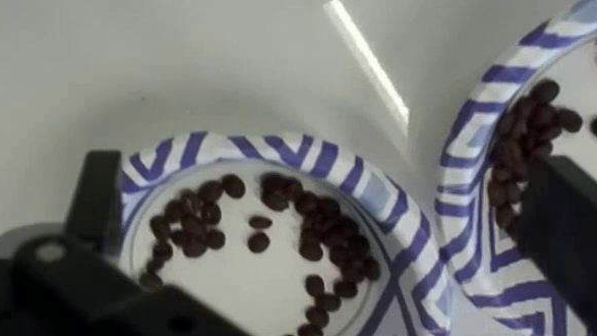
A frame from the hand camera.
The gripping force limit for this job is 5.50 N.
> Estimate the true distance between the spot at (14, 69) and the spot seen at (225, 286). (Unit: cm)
The vector from the spot at (14, 69) to the spot seen at (225, 286) has a length of 13cm.
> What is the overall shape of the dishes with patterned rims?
Round
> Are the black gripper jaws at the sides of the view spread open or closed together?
Spread open
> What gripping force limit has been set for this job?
5.50 N
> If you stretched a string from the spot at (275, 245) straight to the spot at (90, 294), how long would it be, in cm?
The actual distance between the spot at (275, 245) and the spot at (90, 294) is close to 21cm.
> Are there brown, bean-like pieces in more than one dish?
Yes, both dishes in view hold brown, bean-like pieces.
